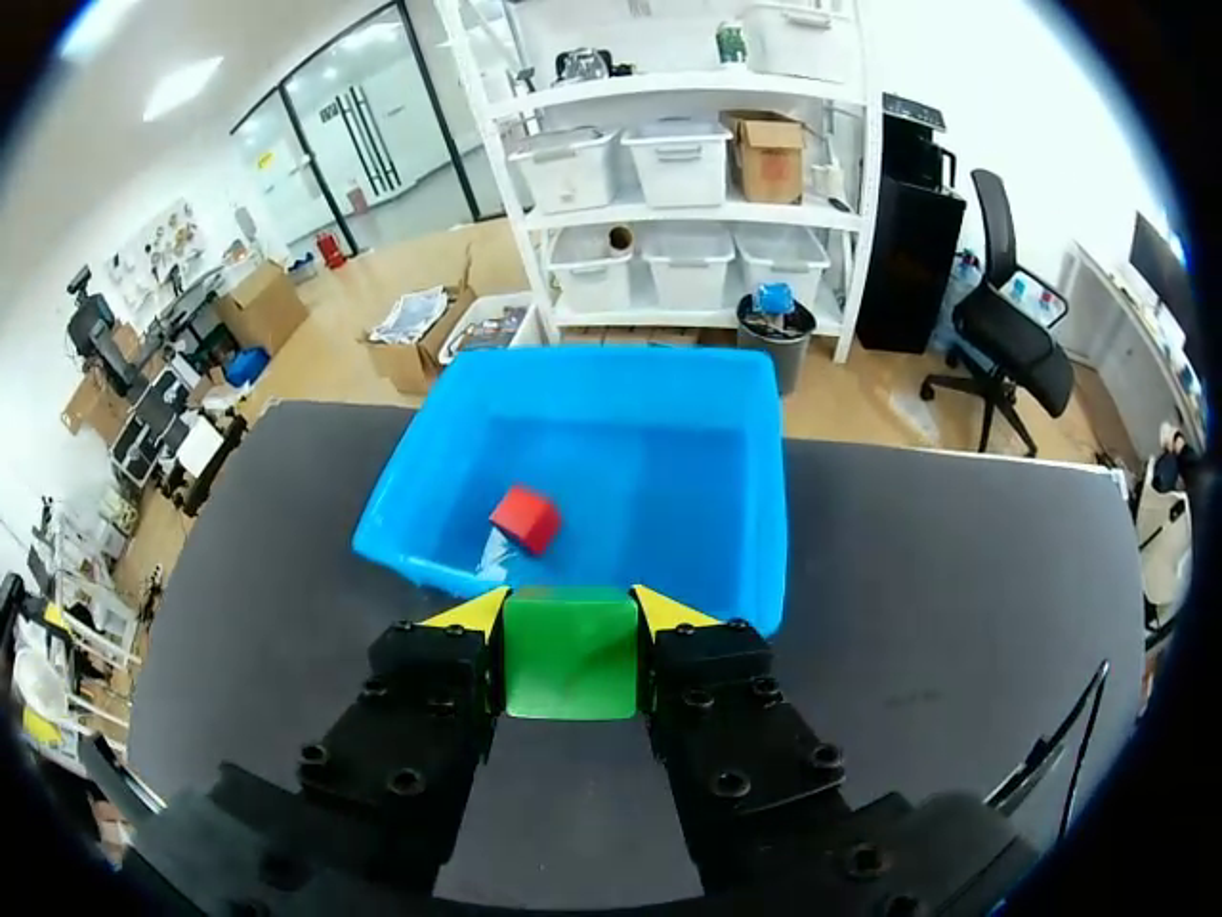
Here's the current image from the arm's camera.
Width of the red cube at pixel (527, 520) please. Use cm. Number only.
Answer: 4
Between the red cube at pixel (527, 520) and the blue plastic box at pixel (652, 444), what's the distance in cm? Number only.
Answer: 11
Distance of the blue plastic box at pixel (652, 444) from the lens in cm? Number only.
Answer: 28
